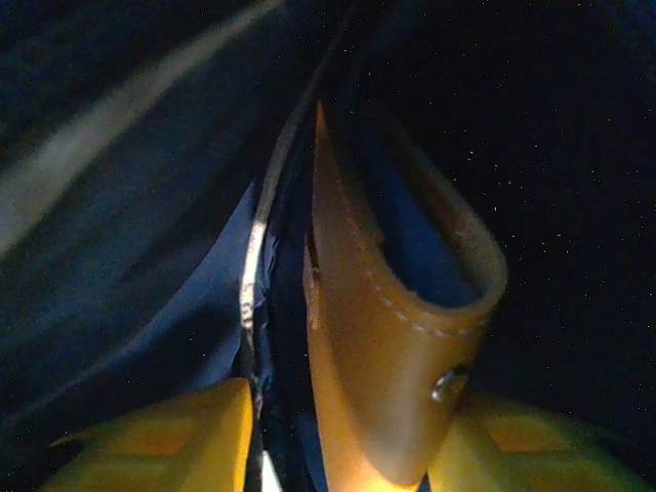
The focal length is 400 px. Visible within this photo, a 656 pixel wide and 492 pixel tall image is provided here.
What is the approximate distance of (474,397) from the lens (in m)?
0.078

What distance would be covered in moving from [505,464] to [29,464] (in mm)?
69

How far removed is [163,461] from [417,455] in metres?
0.042

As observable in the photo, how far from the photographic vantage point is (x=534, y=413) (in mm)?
71

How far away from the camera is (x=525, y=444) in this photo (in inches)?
2.78

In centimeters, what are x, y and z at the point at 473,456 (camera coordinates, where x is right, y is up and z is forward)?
(2.2, -3.2, 6.1)

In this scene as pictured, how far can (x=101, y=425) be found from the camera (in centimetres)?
6.9

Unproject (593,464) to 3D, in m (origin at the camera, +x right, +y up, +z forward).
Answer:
(0.038, -0.031, 0.057)

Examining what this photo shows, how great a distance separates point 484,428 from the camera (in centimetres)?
6.7

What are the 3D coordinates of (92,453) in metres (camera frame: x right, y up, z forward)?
(-0.036, -0.031, 0.060)

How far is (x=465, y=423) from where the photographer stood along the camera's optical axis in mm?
68

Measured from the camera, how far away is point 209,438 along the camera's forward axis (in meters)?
0.065

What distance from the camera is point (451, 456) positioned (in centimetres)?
7.0

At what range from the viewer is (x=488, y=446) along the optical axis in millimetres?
62
